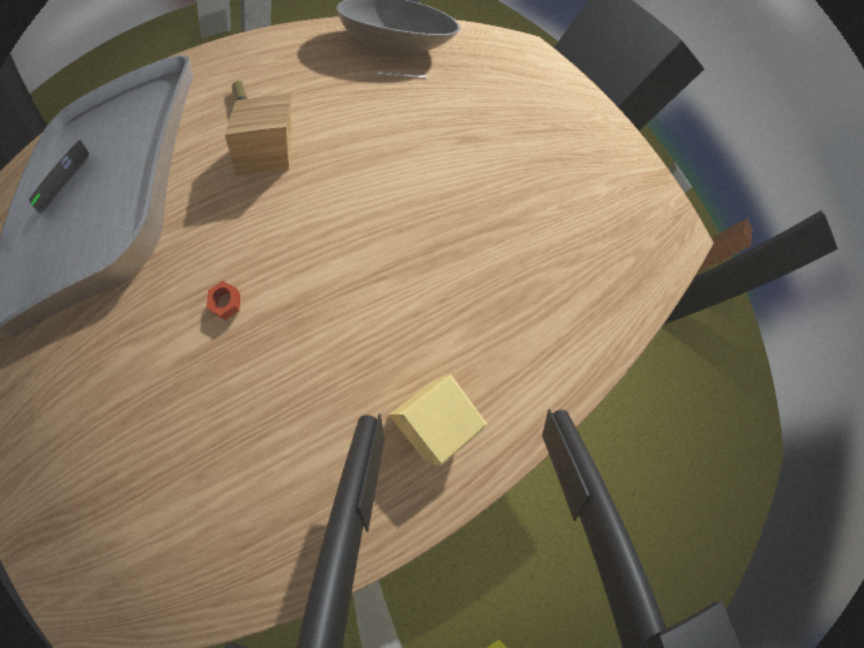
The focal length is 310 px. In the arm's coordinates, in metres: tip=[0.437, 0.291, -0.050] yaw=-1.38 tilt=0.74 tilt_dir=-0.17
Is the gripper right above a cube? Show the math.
Cube: pixel (439, 420)
Spot straight below the gripper: (445, 425)
Error right in the image ~ -0.003 m
Error up in the image ~ 0.003 m
Image right, in the arm's axes = (cos(yaw), sin(yaw)) = (cos(-1.38), sin(-1.38)) = (0.190, -0.982)
Image up, in the arm's axes = (-sin(yaw), cos(yaw)) = (0.982, 0.190)
Move = error right * image right + error up * image up = -0.003 * (0.190, -0.982) + 0.003 * (0.982, 0.190) = (0.002, 0.004) m
New position = tip + move = (0.437, 0.291) + (0.002, 0.004) = (0.439, 0.295) m
Distance to move = sqrt(0.002**2 + 0.004**2) = 0.004 m
Lined up (within 0.02 m)? 0.004 < 0.02, so yes
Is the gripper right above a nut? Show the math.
Nut: pixel (218, 294)
Spot straight below the gripper: (445, 425)
Error right in the image ~ -0.112 m
Error up in the image ~ 0.057 m
Image right, in the arm's axes = (cos(yaw), sin(yaw)) = (cos(-1.38), sin(-1.38)) = (0.190, -0.982)
Image up, in the arm's axes = (-sin(yaw), cos(yaw)) = (0.982, 0.190)
Move = error right * image right + error up * image up = -0.112 * (0.190, -0.982) + 0.057 * (0.982, 0.190) = (0.035, 0.121) m
New position = tip + move = (0.437, 0.291) + (0.035, 0.121) = (0.472, 0.412) m
Distance to move = sqrt(0.035**2 + 0.121**2) = 0.126 m
Lined up (within 0.02 m)? 0.126 >= 0.02, so no
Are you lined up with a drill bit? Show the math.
Drill bit: pixel (402, 74)
Spot straight below the gripper: (445, 425)
Error right in the image ~ -0.024 m
Error up in the image ~ 0.292 m
Image right, in the arm's axes = (cos(yaw), sin(yaw)) = (cos(-1.38), sin(-1.38)) = (0.190, -0.982)
Image up, in the arm's axes = (-sin(yaw), cos(yaw)) = (0.982, 0.190)
Move = error right * image right + error up * image up = -0.024 * (0.190, -0.982) + 0.292 * (0.982, 0.190) = (0.282, 0.079) m
New position = tip + move = (0.437, 0.291) + (0.282, 0.079) = (0.719, 0.370) m
Distance to move = sqrt(0.282**2 + 0.079**2) = 0.293 m
Lined up (within 0.02 m)? 0.293 >= 0.02, so no
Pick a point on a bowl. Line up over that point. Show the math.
Bowl: pixel (397, 19)
Spot straight below the gripper: (445, 425)
Error right in the image ~ -0.043 m
Error up in the image ~ 0.420 m
Image right, in the arm's axes = (cos(yaw), sin(yaw)) = (cos(-1.38), sin(-1.38)) = (0.190, -0.982)
Image up, in the arm's axes = (-sin(yaw), cos(yaw)) = (0.982, 0.190)
Move = error right * image right + error up * image up = -0.043 * (0.190, -0.982) + 0.420 * (0.982, 0.190) = (0.404, 0.122) m
New position = tip + move = (0.437, 0.291) + (0.404, 0.122) = (0.841, 0.413) m
Distance to move = sqrt(0.404**2 + 0.122**2) = 0.422 m
Lined up already (within 0.02 m)? 0.422 >= 0.02, so no
